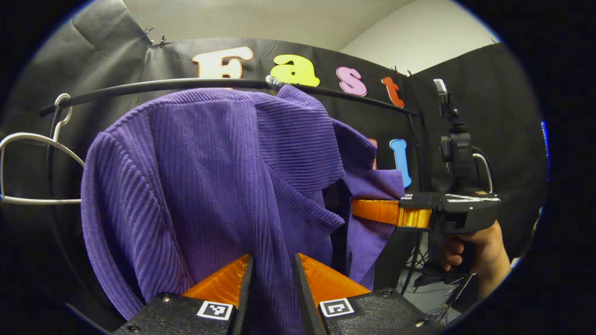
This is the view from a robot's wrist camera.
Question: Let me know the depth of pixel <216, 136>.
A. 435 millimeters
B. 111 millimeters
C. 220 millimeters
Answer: B

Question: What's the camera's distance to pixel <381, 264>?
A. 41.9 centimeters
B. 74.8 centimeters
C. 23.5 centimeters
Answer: B

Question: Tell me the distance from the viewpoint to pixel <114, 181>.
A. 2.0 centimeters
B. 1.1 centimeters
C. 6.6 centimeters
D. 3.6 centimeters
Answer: C

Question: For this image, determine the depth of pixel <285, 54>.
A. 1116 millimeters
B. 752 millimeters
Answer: B

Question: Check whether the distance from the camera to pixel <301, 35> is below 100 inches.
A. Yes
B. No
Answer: A

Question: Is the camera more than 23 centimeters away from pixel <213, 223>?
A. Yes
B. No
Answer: B

